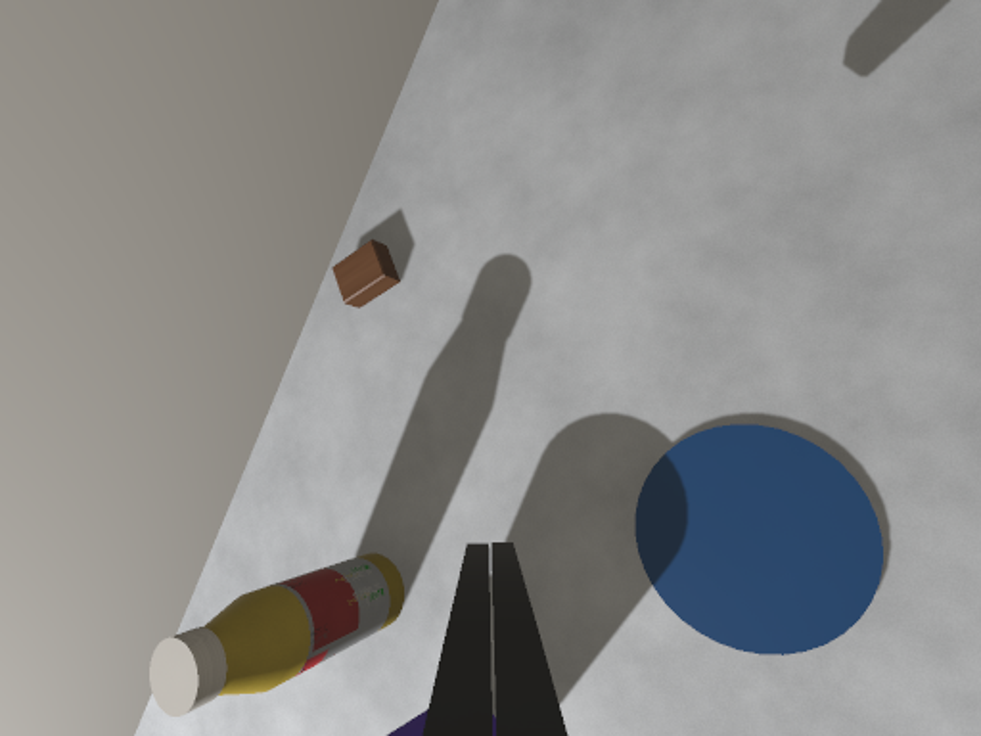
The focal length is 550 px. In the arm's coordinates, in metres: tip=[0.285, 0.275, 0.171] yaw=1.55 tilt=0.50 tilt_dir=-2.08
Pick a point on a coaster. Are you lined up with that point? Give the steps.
Coaster: at (759, 539)
Spot straight below the gripper: (603, 498)
Gap right in the image ≈ 0.071 m
Gap up in the image ≈ -0.016 m
Image right, in the arm's axes = (cos(yaw), sin(yaw)) = (cos(1.55), sin(1.55)) = (0.021, 1.000)
Image up, in the arm's axes = (-sin(yaw), cos(yaw)) = (-1.000, 0.021)
Move = gap right × image right + gap up × image up = 0.071 × (0.021, 1.000) + (-0.016) × (-1.000, 0.021) = (0.017, 0.071) m
Goal = tip + move = (0.285, 0.275) + (0.017, 0.071) = (0.302, 0.346) m
Distance to move = √(0.017² + 0.071²) = 0.073 m
Lined up (within 0.02 m)? 0.073 ≥ 0.02, so no
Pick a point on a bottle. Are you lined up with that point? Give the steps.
Bottle: at (276, 633)
Spot straight below the gripper: (603, 498)
Gap right in the image ≈ -0.127 m
Gap up in the image ≈ -0.052 m
Image right, in the arm's axes = (cos(yaw), sin(yaw)) = (cos(1.55), sin(1.55)) = (0.021, 1.000)
Image up, in the arm's axes = (-sin(yaw), cos(yaw)) = (-1.000, 0.021)
Move = gap right × image right + gap up × image up = -0.127 × (0.021, 1.000) + (-0.052) × (-1.000, 0.021) = (0.049, -0.128) m
Goal = tip + move = (0.285, 0.275) + (0.049, -0.128) = (0.334, 0.147) m
Distance to move = √(0.049² + (-0.128)²) = 0.137 m
Lined up (within 0.02 m)? 0.137 ≥ 0.02, so no
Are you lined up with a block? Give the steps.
Block: at (365, 275)
Spot straight below the gripper: (603, 498)
Gap right in the image ≈ -0.140 m
Gap up in the image ≈ 0.136 m
Image right, in the arm's axes = (cos(yaw), sin(yaw)) = (cos(1.55), sin(1.55)) = (0.021, 1.000)
Image up, in the arm's axes = (-sin(yaw), cos(yaw)) = (-1.000, 0.021)
Move = gap right × image right + gap up × image up = -0.140 × (0.021, 1.000) + 0.136 × (-1.000, 0.021) = (-0.139, -0.137) m
Goal = tip + move = (0.285, 0.275) + (-0.139, -0.137) = (0.146, 0.138) m
Distance to move = √((-0.139)² + (-0.137)²) = 0.195 m
Lined up (within 0.02 m)? 0.195 ≥ 0.02, so no
